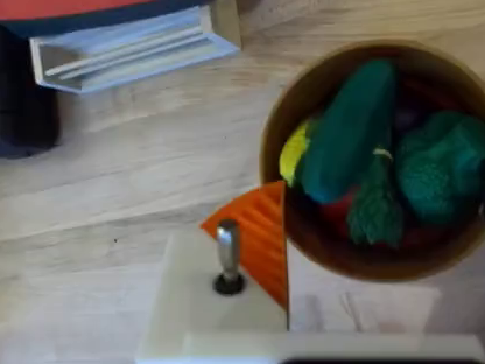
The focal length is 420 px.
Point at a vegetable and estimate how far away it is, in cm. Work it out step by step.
Pixel: (349, 131)
Edges: (312, 197), (391, 63)
Apparent size = √((391 - 312)² + (197 - 63)²) = 156 px
Real size ≈ 8.9 cm
Depth = focal length × real size / apparent size = 420 × 8.9 / 156 = 24.0 cm
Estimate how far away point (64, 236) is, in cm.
44.5
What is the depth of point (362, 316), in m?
0.341
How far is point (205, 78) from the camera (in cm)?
38.4
